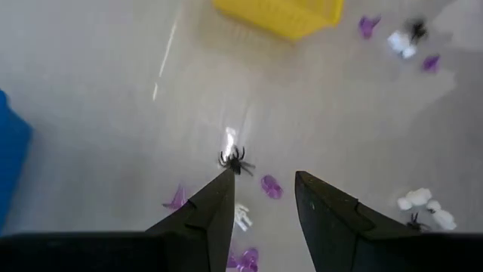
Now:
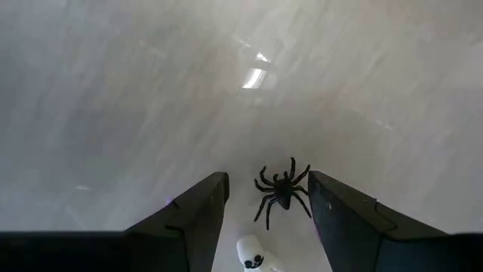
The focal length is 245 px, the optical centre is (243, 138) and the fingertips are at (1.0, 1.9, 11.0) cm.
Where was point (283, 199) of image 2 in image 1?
[236, 169]
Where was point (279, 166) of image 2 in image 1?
[229, 151]
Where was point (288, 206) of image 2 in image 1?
[239, 173]
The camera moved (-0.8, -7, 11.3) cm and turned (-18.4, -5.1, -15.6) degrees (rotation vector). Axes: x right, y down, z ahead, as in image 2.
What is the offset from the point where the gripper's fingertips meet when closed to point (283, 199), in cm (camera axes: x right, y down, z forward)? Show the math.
Match in image 1: (236, 169)
Lens distortion: small
Corrected for the turn = (236, 169) rotated by (18.4, 5.1, 15.6) degrees = (260, 90)
Disparity in y = 90 − 199 = -109 px
Pixels from centre = 90 − 138 = -48 px
Depth = (focal length × move down − pixels from centre × move ahead) / disparity = (245 × (-7) − (-48) × 11.3) / (-109) = (-1715 − (-542.4)) / (-109) = -1172.6 / (-109) = 10.8 cm
Right of the camera = (x − centre x) × depth / focal length = (283 − 243) × 10.8 / 245 = 1.8 cm
Down from the camera = (y − centre y) × depth / focal length = (199 − 138) × 10.8 / 245 = 2.7 cm
From the fingertips = (right, down, depth) − fingertips = (1.8, 2.7, 10.8) − (1.0, 1.9, 11.0) = (0.8, 0.8, -0.2) cm
Would the fingertips close on that exact spot? yes
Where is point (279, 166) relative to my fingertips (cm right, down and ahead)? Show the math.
Match in image 1: (229, 151)
Lens distortion: small
Corrected for the turn = (229, 151) rotated by (18.4, 5.1, 15.6) degrees = (259, 70)
Disparity in y = 70 − 166 = -96 px
Pixels from centre = 70 − 138 = -68 px
Depth = (focal length × move down − pixels from centre × move ahead) / disparity = (245 × (-7) − (-68) × 11.3) / (-96) = (-1715 − (-768.4)) / (-96) = -946.6 / (-96) = 9.9 cm
Right of the camera = (x − centre x) × depth / focal length = (279 − 243) × 9.9 / 245 = 1.5 cm
Down from the camera = (y − centre y) × depth / focal length = (166 − 138) × 9.9 / 245 = 1.1 cm
From the fingertips = (right, down, depth) − fingertips = (1.5, 1.1, 9.9) − (1.0, 1.9, 11.0) = (0.5, -0.8, -1.1) cm
Would the fingertips close on that exact spot? maybe
